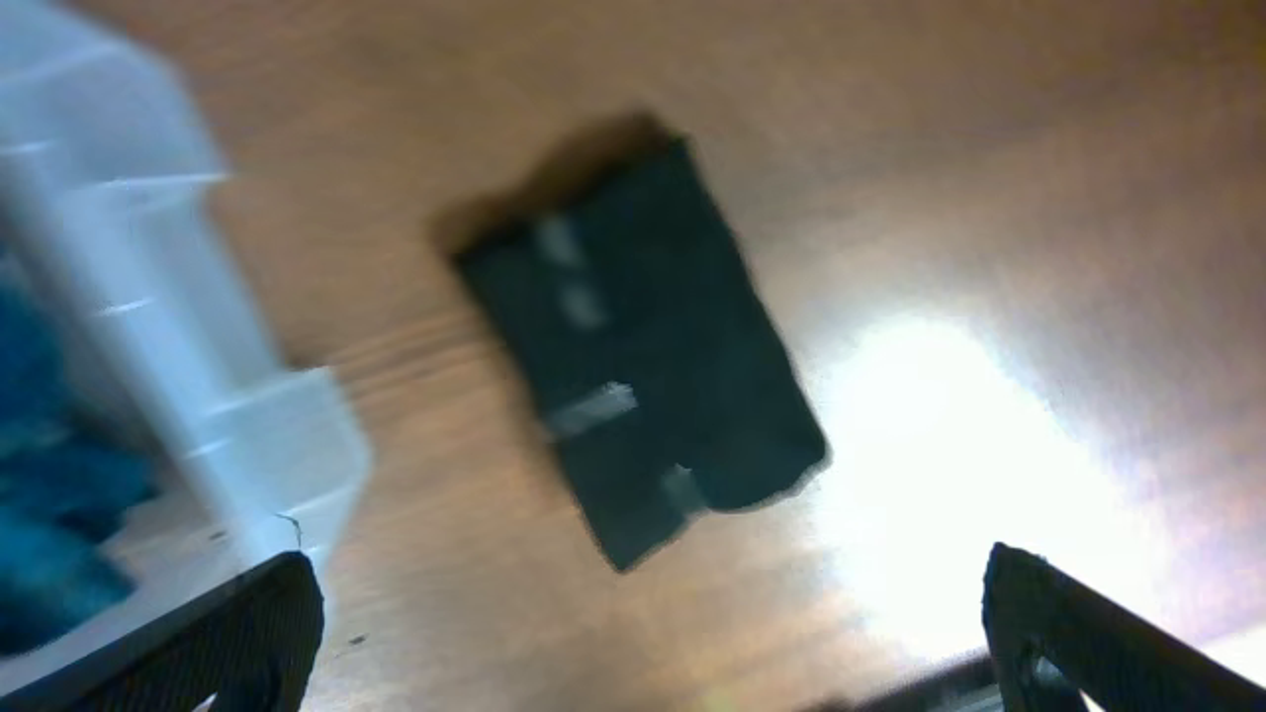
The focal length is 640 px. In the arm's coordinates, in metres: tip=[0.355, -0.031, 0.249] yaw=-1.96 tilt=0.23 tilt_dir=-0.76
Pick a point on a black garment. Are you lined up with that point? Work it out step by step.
Black garment: pixel (608, 285)
Going straight down, the gripper lands at: (592, 328)
Error right in the picture: about 0.008 m
Error up in the picture: about 0.020 m
Picture right, in the arm's axes = (cos(yaw), sin(yaw)) = (cos(-1.96), sin(-1.96)) = (-0.379, -0.925)
Picture up, in the arm's axes = (-sin(yaw), cos(yaw)) = (0.925, -0.379)
Move = error right * picture right + error up * picture up = 0.008 * (-0.379, -0.925) + 0.020 * (0.925, -0.379) = (0.015, -0.015) m
Goal = tip + move = (0.355, -0.031) + (0.015, -0.015) = (0.370, -0.046) m
Distance to move = sqrt(0.015^2 + (-0.015)^2) = 0.021 m
Lined up (within 0.02 m)? 0.021 >= 0.02, so no
